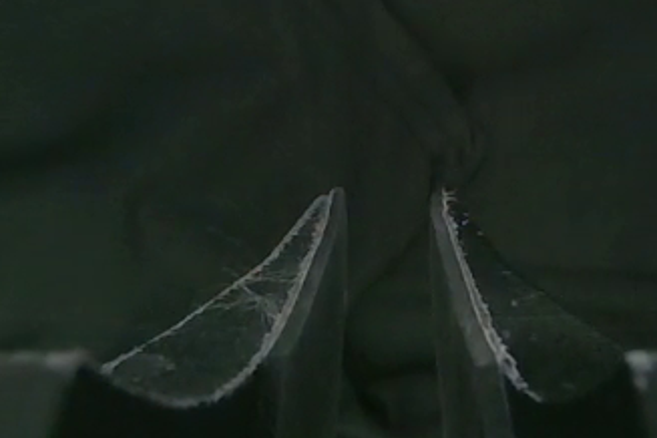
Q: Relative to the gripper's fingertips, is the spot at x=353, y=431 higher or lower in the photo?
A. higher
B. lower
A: B.
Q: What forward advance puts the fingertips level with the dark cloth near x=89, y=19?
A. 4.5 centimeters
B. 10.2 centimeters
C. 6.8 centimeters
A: C.
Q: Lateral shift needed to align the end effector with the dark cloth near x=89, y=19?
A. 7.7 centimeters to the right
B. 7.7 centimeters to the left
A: B.
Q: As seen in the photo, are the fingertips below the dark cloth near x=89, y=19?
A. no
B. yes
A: B.
